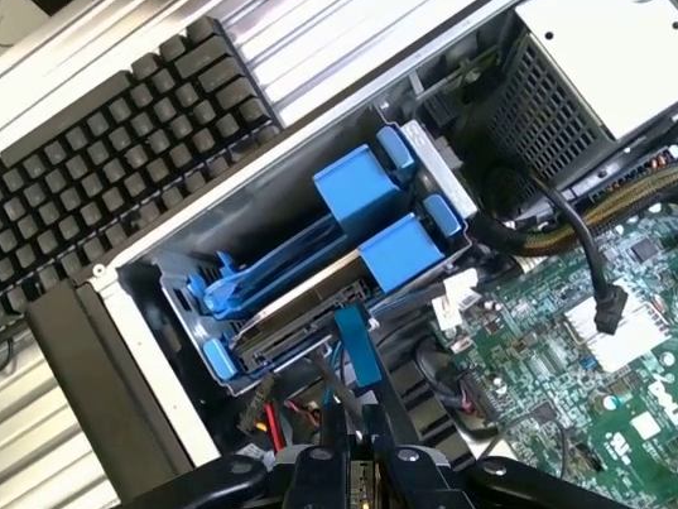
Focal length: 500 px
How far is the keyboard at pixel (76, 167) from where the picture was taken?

Close to 0.346 m.

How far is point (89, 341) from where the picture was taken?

Close to 0.185 m.

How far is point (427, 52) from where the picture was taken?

Close to 0.189 m.

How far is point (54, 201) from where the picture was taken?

Close to 0.346 m.

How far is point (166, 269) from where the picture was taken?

Close to 0.208 m.

